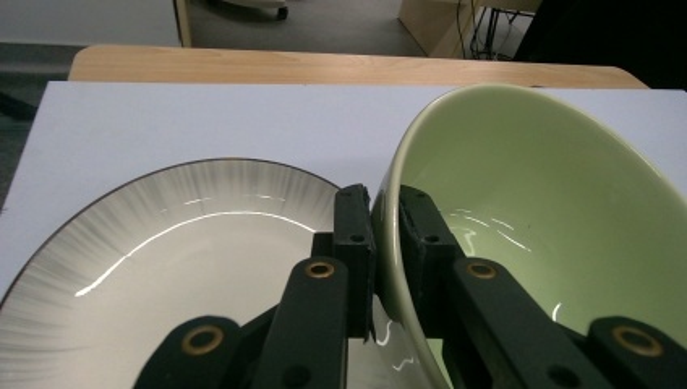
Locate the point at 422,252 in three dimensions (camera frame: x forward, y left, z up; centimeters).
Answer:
(6.9, -1.6, -1.1)

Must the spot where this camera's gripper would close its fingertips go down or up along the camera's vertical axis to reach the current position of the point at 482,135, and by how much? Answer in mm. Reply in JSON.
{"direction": "up", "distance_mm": 26}

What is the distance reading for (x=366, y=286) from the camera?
0.074 meters

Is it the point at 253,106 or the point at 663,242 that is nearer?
the point at 663,242

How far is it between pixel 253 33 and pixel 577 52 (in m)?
1.263

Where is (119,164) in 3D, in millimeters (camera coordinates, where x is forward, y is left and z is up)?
(227, 145, 19)

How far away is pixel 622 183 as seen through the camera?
106mm

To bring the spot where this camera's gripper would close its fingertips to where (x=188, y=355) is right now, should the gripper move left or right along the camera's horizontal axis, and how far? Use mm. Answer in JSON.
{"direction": "left", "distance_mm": 33}

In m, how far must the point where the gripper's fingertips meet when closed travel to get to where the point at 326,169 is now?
0.156

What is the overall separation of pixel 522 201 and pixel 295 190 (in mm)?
129

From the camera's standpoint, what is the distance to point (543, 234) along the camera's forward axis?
0.413ft

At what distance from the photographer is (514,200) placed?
0.131 metres

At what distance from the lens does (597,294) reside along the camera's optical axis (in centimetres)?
11.0

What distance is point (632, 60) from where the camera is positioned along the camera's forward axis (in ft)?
3.462

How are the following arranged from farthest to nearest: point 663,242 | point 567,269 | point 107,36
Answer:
point 107,36, point 567,269, point 663,242

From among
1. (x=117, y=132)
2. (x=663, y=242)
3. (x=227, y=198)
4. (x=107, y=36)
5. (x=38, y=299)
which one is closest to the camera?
(x=663, y=242)

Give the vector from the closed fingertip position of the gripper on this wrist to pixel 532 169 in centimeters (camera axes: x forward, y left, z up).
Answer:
(1.0, -5.6, 1.5)

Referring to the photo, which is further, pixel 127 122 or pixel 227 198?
pixel 127 122

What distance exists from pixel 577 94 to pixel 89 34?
1301mm

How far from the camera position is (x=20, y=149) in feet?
3.050

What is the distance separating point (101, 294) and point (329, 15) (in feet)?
6.213

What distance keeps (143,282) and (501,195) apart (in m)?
0.174

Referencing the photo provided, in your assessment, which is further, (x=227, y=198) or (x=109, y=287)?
(x=227, y=198)

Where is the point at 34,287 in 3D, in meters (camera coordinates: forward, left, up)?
(0.148, 0.131, -0.040)

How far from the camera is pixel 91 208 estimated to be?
0.564 ft

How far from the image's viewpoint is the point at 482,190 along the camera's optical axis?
13.5 centimetres

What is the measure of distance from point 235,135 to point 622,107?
0.486 m
